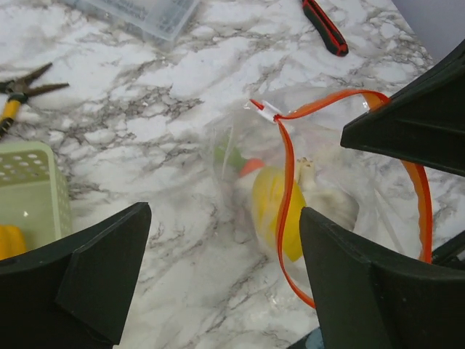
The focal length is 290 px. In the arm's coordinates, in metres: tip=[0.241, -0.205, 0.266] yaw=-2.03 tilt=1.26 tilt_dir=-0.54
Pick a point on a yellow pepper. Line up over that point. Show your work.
Yellow pepper: pixel (11, 239)
Where the gripper would land: (182, 259)
Error right in the picture ≈ -0.183 m
Error up in the picture ≈ 0.011 m
Picture right, in the arm's axes = (cos(yaw), sin(yaw)) = (cos(-2.03), sin(-2.03)) = (-0.443, -0.896)
Picture up, in the arm's axes = (-sin(yaw), cos(yaw)) = (0.896, -0.443)
Move = error right × picture right + error up × picture up = -0.183 × (-0.443, -0.896) + 0.011 × (0.896, -0.443) = (0.091, 0.159) m
Goal = tip + move = (0.241, -0.205) + (0.091, 0.159) = (0.332, -0.046) m
Length of the move = √(0.091² + 0.159²) = 0.183 m
Lined up to begin with (within 0.02 m)? 0.183 ≥ 0.02, so no
